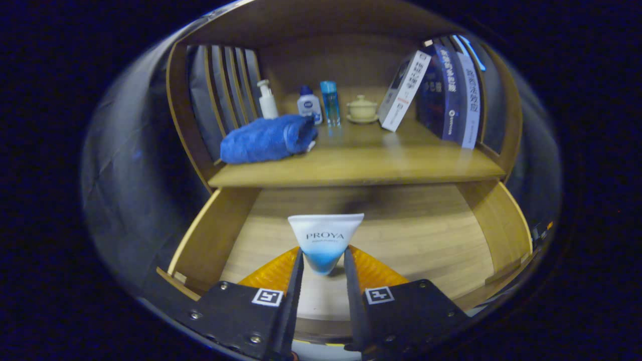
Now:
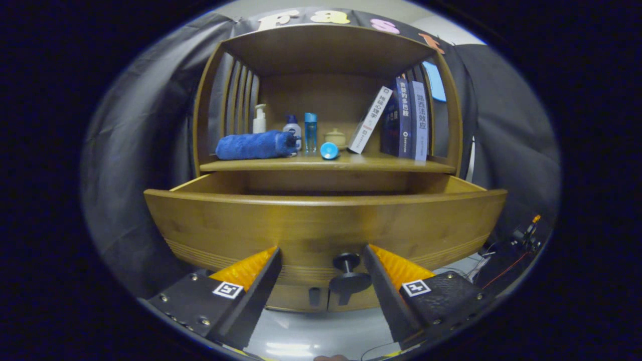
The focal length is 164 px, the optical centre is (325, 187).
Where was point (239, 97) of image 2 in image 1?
[231, 79]
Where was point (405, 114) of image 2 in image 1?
[451, 89]
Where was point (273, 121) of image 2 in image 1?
[284, 93]
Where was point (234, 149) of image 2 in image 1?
[239, 154]
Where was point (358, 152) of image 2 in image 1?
[392, 130]
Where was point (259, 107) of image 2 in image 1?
[262, 84]
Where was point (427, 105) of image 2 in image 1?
[478, 81]
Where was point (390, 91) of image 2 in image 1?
[428, 57]
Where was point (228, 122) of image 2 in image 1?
[226, 114]
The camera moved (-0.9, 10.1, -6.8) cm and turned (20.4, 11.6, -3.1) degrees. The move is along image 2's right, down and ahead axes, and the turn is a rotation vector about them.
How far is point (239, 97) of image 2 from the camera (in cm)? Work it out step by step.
Match in image 1: (231, 79)
Lens distortion: too large to triangulate
Estimated depth ≈ 35.4 cm
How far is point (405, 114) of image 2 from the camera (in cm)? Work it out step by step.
Match in image 1: (451, 89)
Lens distortion: too large to triangulate
Estimated depth ≈ 35.4 cm
